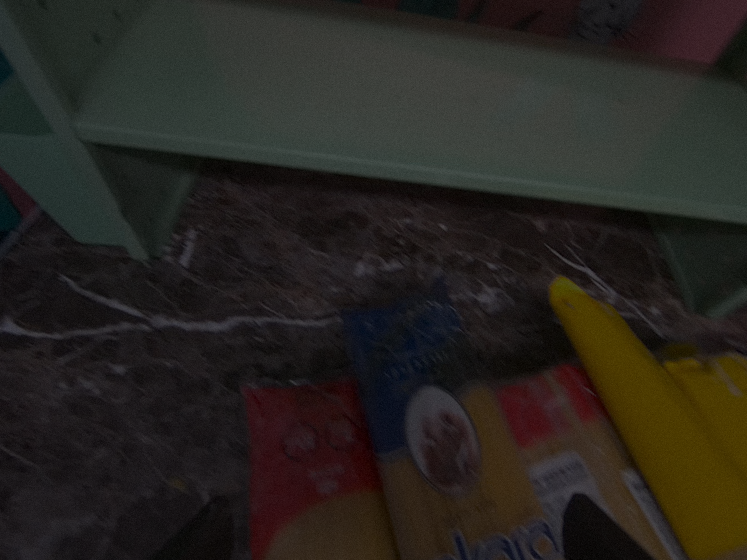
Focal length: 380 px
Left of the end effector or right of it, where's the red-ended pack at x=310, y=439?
From what I can see, left.
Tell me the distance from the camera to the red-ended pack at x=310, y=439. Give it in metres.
I'd say 0.226 meters.
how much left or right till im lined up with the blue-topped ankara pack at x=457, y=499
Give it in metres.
Approximately 0.032 meters to the right.
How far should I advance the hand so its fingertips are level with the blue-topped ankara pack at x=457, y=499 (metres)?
The blue-topped ankara pack at x=457, y=499: 0.069 meters.
